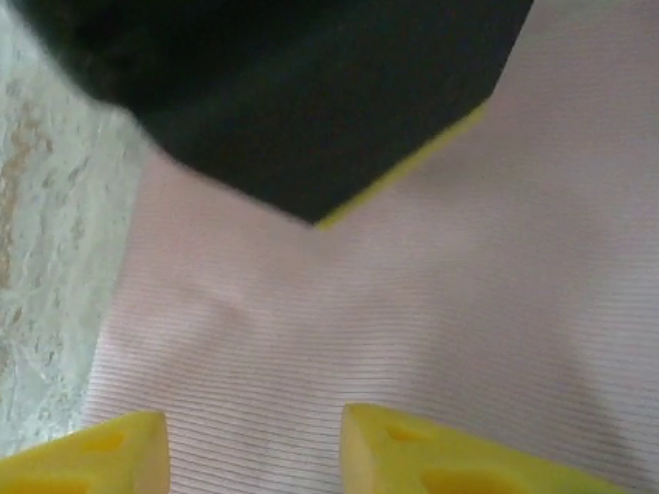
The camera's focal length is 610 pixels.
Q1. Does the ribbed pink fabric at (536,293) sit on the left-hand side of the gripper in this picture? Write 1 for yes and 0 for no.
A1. 0

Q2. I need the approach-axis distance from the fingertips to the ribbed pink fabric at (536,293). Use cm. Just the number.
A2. 5.6

